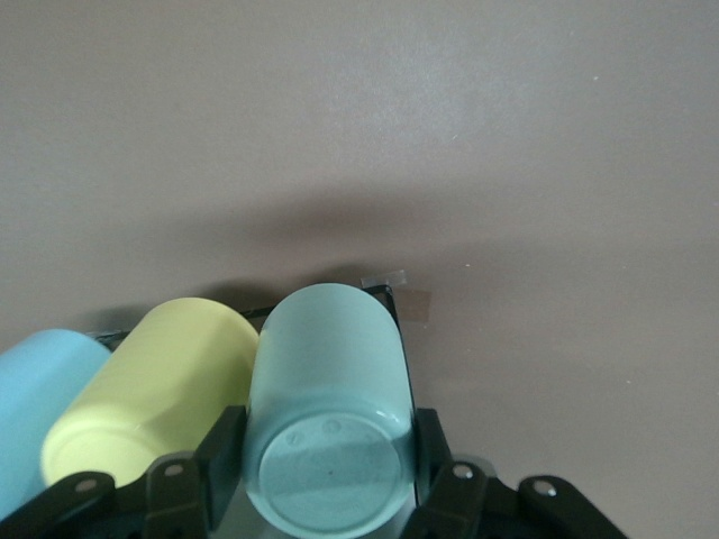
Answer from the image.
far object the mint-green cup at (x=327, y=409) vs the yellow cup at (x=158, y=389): the yellow cup
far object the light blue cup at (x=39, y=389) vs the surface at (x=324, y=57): the surface at (x=324, y=57)
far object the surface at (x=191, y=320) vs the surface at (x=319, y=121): the surface at (x=319, y=121)
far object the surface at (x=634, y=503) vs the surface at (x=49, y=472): the surface at (x=634, y=503)
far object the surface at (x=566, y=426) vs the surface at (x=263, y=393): the surface at (x=566, y=426)
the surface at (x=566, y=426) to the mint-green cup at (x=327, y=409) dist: 262 mm
